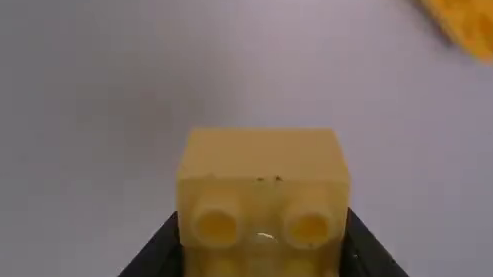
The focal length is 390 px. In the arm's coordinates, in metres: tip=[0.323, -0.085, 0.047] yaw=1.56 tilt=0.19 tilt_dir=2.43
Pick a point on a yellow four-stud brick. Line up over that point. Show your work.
Yellow four-stud brick: pixel (264, 156)
Spot straight below the gripper: (262, 228)
Gap right in the image ≈ 0.000 m
Gap up in the image ≈ 0.023 m
Image right, in the arm's axes = (cos(yaw), sin(yaw)) = (cos(1.56), sin(1.56)) = (0.011, 1.000)
Image up, in the arm's axes = (-sin(yaw), cos(yaw)) = (-1.000, 0.011)
Move = gap right × image right + gap up × image up = 0.000 × (0.011, 1.000) + 0.023 × (-1.000, 0.011) = (-0.023, 0.000) m
Target = tip + move = (0.323, -0.085) + (-0.023, 0.000) = (0.300, -0.085) m
Distance to move = √((-0.023)² + 0.000²) = 0.023 m
Lined up already (within 0.02 m)? 0.023 ≥ 0.02, so no
